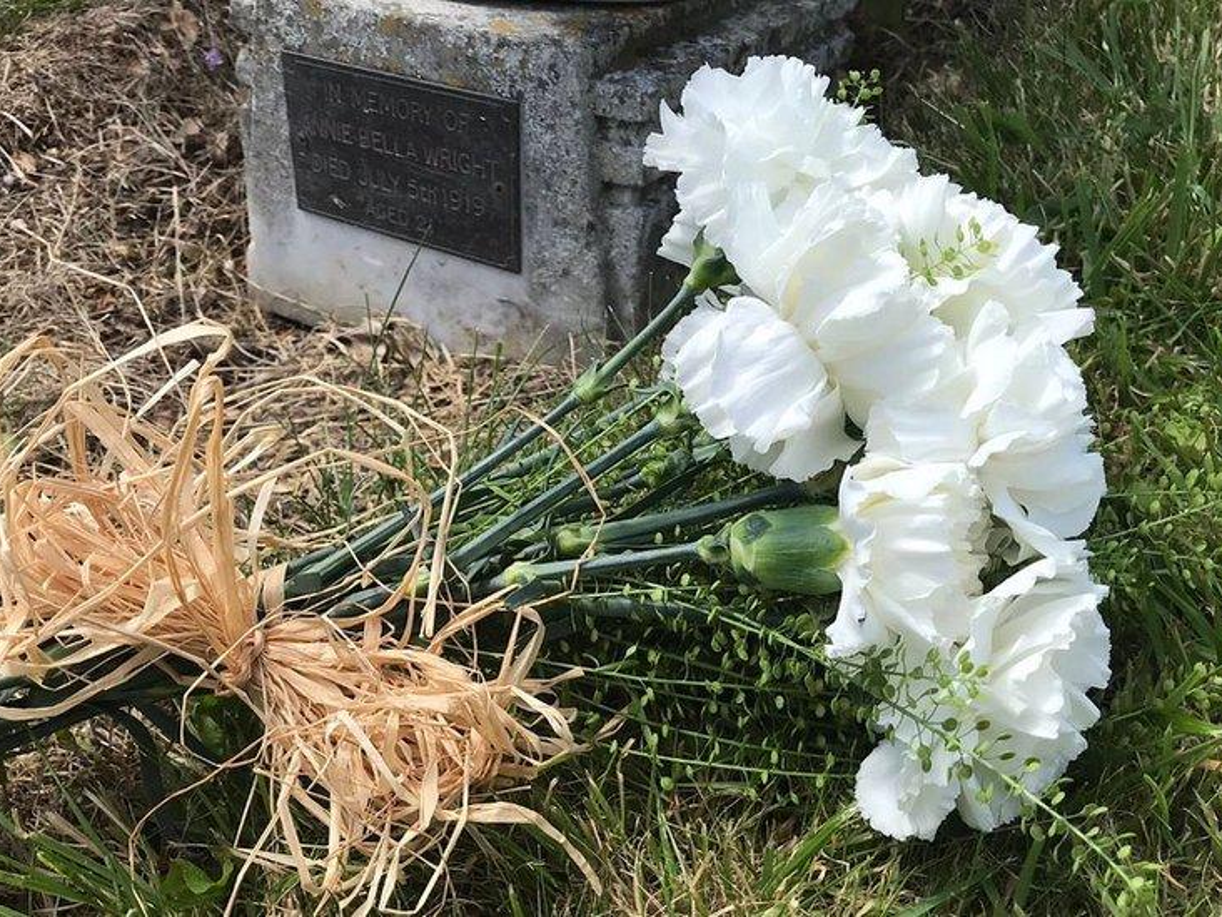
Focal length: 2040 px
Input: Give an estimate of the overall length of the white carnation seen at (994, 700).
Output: 3.4 inches
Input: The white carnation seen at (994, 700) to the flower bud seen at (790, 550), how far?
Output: 2.7 inches
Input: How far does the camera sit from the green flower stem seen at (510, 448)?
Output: 24.5 inches
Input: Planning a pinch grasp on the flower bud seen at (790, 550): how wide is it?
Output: 0.9 inches
